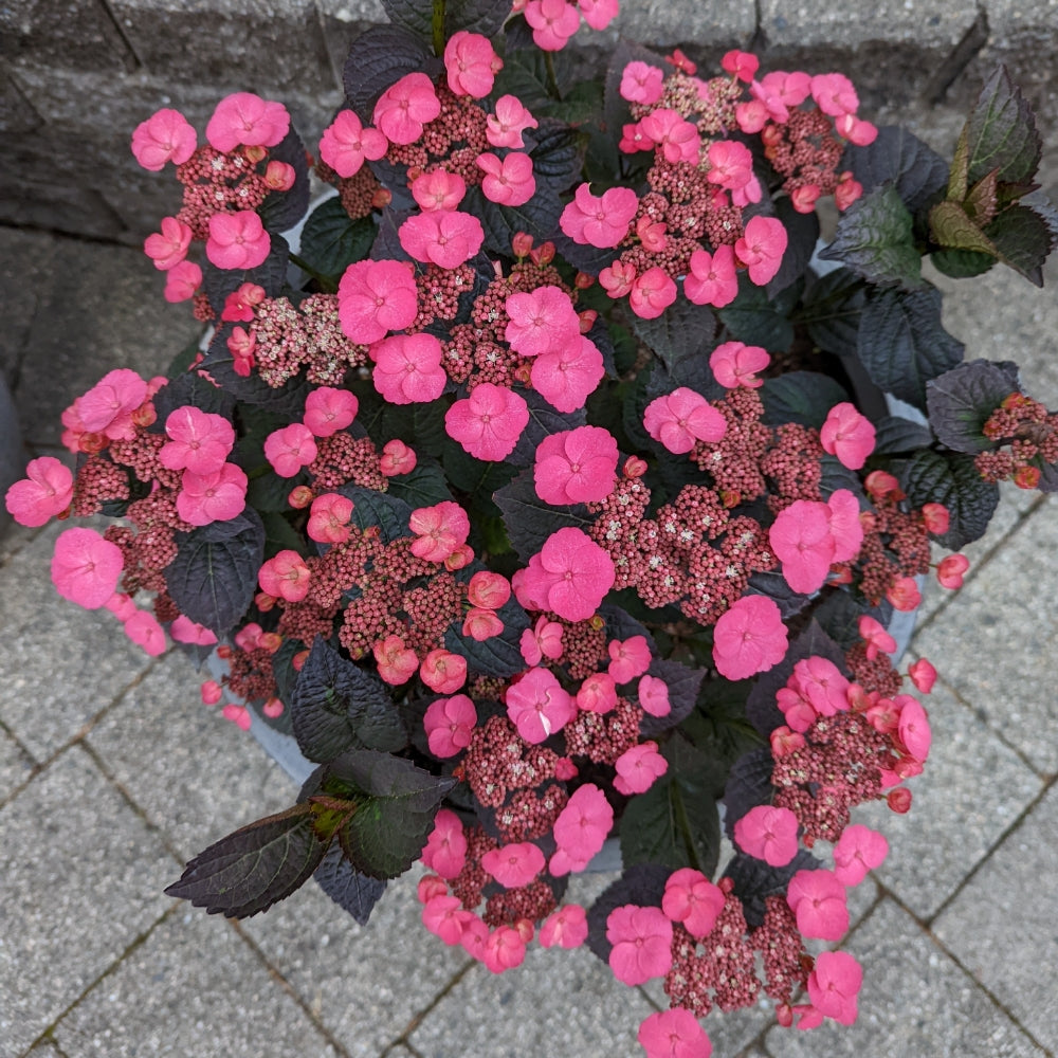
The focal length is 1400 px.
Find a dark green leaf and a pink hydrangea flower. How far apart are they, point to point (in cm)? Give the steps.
Dark green leaf: at (254, 865), depth ≈ 60.5 cm
Pink hydrangea flower: at (569, 576), depth ≈ 64.6 cm
Offset in the image plane ≈ 18.5 cm
Depth offset = 64.6 − 60.5 = 4.1 cm
Total distance = √(offset in the image plane² + depth offset²) = √(18.5² + 4.1²) = 18.9 cm
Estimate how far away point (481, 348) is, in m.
0.66
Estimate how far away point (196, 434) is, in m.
0.66
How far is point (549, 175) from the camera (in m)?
0.72
